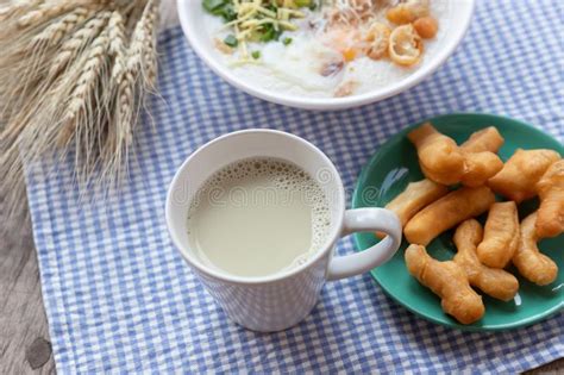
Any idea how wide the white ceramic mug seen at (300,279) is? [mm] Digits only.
87

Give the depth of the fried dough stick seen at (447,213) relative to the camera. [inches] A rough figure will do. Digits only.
23

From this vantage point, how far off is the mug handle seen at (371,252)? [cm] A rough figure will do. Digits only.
56

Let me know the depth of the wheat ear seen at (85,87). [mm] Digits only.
646

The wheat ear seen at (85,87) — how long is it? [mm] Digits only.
68

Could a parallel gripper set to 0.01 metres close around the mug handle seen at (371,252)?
no

